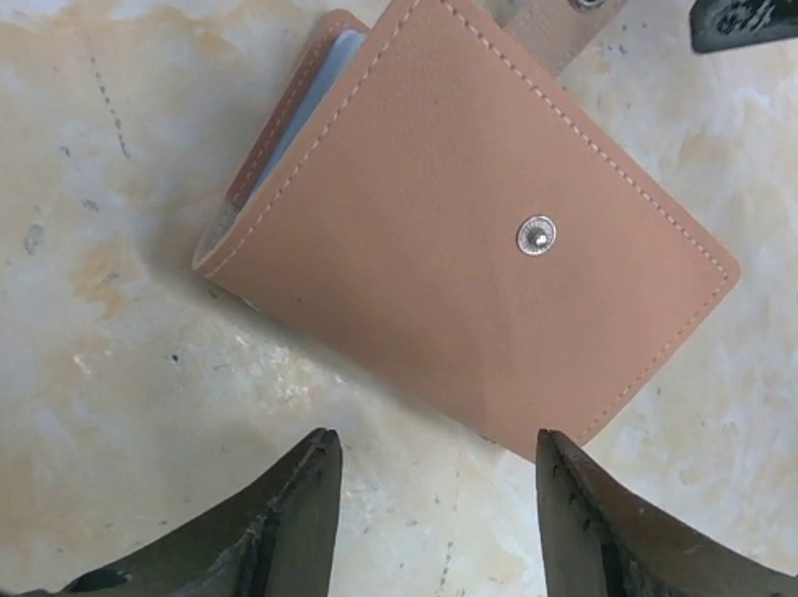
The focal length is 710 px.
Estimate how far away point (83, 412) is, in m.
0.146
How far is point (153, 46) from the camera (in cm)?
15.3
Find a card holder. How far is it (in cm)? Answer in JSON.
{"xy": [468, 228], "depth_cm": 14.7}
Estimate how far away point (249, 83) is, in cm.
16.5
